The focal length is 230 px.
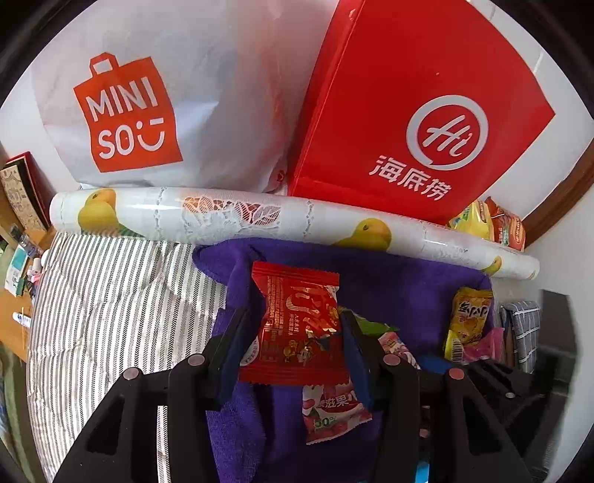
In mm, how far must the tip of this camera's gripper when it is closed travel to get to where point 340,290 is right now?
99

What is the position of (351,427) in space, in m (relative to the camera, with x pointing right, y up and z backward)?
(0.049, -0.143, -0.149)

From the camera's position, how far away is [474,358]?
167 mm

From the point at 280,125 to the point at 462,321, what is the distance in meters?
0.293

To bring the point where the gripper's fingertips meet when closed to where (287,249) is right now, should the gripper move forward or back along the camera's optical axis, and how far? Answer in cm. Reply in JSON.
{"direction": "forward", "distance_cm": 6.2}

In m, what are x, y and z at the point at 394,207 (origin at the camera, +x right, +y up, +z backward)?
(0.116, 0.057, -0.239)

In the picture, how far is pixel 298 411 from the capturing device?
0.517ft

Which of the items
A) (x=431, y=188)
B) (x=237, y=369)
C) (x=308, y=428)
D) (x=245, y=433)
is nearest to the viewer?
(x=237, y=369)

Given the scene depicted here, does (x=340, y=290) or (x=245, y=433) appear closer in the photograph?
(x=245, y=433)

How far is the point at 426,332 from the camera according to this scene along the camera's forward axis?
221 millimetres

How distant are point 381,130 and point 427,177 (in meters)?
0.078

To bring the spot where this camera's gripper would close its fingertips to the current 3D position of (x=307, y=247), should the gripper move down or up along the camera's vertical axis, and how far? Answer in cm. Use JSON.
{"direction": "up", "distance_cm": 4.4}

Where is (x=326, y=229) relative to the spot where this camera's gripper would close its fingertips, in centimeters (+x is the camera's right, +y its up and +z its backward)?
(2.8, 5.8, -5.5)

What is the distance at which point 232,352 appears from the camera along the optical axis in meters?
0.089

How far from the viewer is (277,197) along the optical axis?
17.9 centimetres

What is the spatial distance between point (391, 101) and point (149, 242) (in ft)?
0.822

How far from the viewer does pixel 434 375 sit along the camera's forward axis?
0.218 ft

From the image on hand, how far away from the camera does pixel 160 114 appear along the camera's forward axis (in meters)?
0.109

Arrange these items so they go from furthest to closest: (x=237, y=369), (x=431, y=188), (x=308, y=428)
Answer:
(x=431, y=188)
(x=308, y=428)
(x=237, y=369)

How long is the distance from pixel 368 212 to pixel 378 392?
0.160 m

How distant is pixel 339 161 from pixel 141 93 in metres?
0.171

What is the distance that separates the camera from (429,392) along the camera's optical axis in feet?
0.197

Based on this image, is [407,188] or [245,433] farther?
[407,188]

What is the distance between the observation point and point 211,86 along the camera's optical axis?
0.100 metres

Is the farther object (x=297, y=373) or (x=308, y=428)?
(x=308, y=428)

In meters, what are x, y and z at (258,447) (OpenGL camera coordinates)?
(-0.024, -0.133, -0.118)

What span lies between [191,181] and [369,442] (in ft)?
0.903
